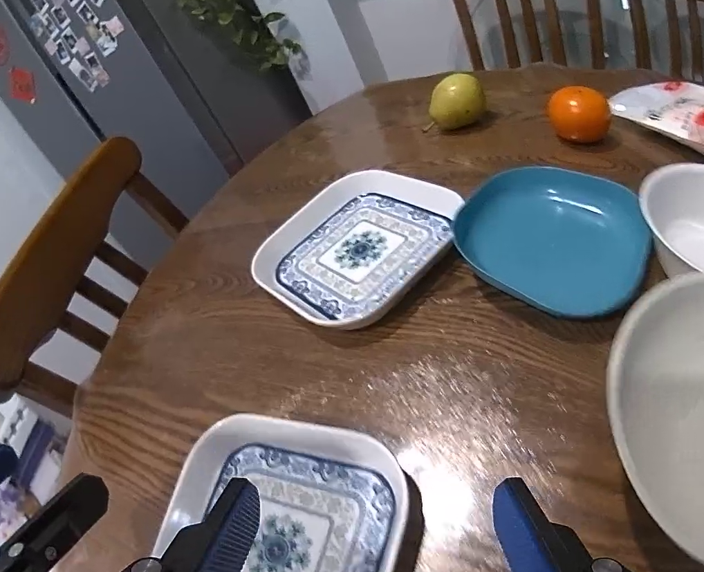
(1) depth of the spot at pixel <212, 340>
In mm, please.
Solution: 339 millimeters from the camera.
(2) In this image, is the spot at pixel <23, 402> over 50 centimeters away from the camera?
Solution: yes
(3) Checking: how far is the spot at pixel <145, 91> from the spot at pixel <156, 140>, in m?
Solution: They're about 0.176 meters apart.
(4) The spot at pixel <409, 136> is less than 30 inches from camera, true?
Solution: yes
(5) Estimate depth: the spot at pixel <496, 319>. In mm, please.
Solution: Around 252 millimeters.
